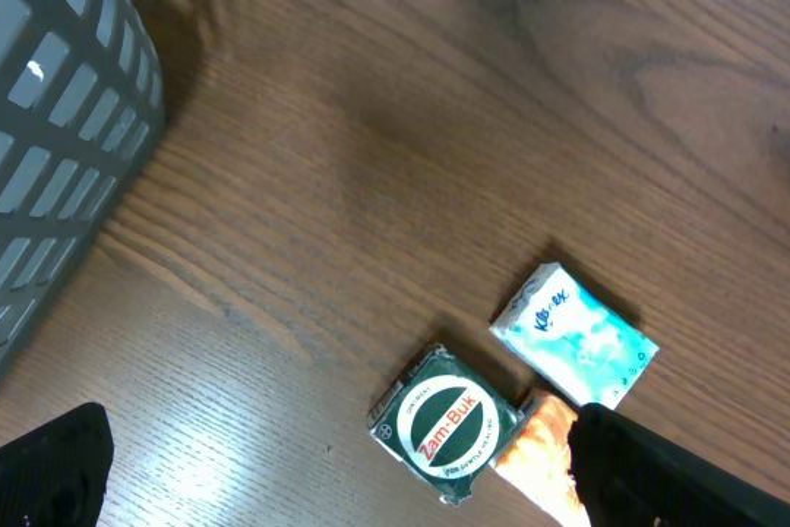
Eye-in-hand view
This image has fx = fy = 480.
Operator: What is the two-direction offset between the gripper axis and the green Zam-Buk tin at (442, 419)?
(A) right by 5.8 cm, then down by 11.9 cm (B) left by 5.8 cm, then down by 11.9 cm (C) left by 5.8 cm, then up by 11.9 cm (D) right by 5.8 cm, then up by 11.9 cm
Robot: A
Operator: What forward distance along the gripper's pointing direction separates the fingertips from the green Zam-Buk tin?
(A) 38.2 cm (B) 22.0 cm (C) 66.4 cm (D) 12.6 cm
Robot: D
